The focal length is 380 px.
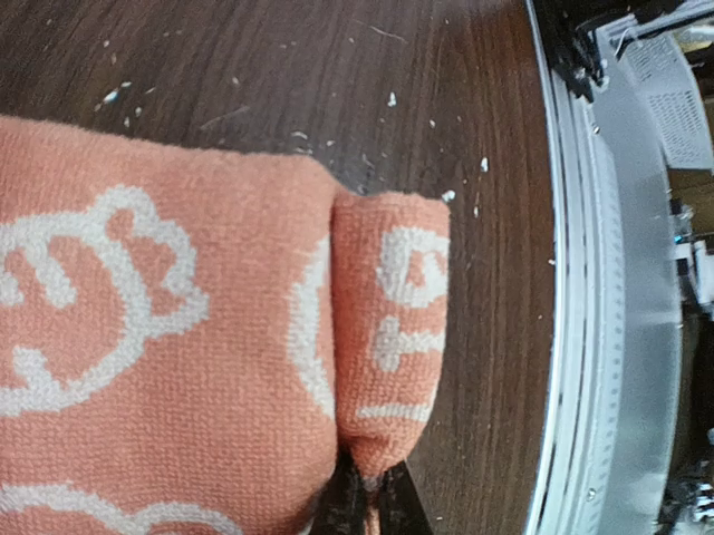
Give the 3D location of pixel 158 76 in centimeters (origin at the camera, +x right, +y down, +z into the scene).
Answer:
(-5.3, -5.2, 7.7)

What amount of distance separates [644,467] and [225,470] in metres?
0.472

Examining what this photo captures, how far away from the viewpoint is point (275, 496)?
64 mm

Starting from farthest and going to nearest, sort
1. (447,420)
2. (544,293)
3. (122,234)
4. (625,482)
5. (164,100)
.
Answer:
(625,482)
(544,293)
(447,420)
(164,100)
(122,234)

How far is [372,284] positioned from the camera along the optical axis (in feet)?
0.254

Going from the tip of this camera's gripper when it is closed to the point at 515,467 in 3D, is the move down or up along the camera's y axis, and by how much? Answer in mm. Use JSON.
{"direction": "down", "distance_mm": 35}

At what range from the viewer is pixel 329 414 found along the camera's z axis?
7.5 centimetres

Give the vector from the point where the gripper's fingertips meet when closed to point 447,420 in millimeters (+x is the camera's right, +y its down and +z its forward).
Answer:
(28, -3, 32)

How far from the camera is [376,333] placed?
78mm

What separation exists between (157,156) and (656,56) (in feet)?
2.150

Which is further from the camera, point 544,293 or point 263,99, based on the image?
point 544,293

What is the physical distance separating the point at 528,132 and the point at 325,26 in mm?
129

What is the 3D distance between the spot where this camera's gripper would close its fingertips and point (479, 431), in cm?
6.1

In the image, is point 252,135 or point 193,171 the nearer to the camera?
point 193,171

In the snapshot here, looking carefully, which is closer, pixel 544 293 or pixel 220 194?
pixel 220 194

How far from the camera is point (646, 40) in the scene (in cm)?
37.3

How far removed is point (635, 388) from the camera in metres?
0.275

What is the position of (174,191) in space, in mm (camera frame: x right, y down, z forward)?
(-35, -16, 61)

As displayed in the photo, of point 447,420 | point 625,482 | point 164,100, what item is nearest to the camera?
point 164,100

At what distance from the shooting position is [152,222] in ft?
0.194

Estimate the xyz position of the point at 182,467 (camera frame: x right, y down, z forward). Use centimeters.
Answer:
(-3.4, 3.5, 5.8)

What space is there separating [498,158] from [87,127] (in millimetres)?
159

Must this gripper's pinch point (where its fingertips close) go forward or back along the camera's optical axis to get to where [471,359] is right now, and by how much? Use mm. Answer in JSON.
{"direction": "forward", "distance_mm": 42}

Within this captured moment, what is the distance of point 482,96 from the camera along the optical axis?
0.525 ft

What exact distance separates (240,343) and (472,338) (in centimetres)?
9.6

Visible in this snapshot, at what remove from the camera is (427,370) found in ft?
0.266

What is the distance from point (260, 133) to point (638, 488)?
0.492m
